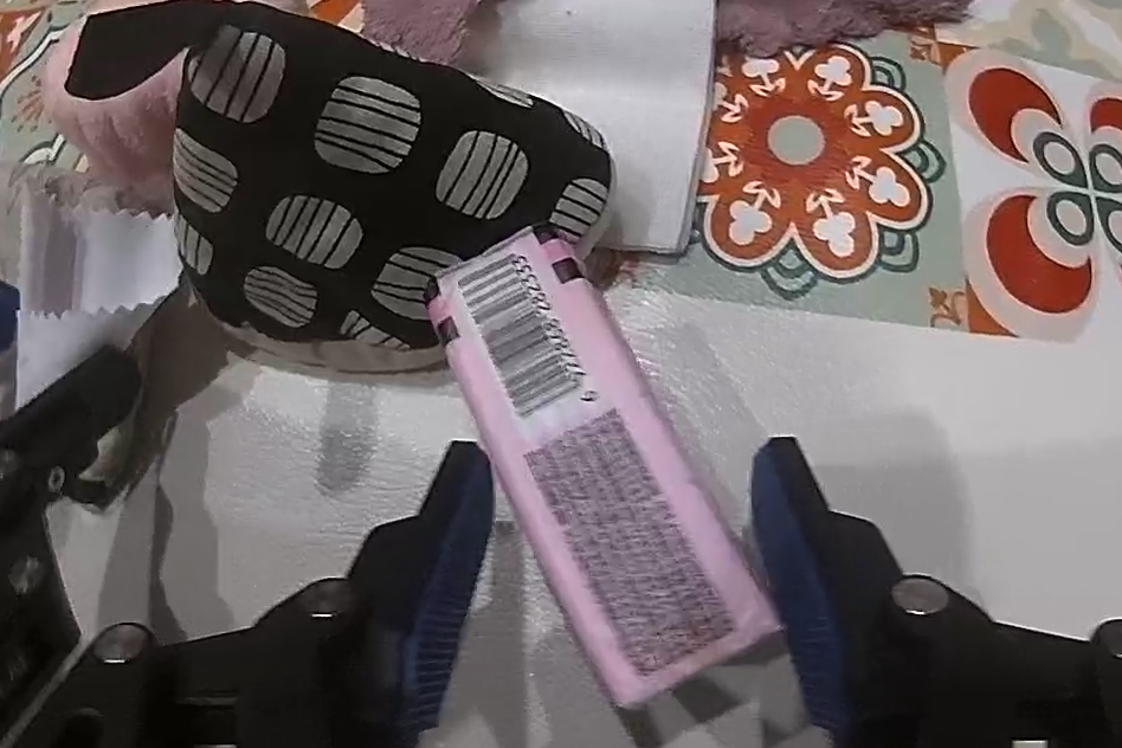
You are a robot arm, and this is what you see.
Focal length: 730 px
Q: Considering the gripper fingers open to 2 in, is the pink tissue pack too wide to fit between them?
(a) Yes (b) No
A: b
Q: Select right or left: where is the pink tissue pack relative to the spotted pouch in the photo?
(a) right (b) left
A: a
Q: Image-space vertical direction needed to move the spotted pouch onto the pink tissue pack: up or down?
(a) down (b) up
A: a
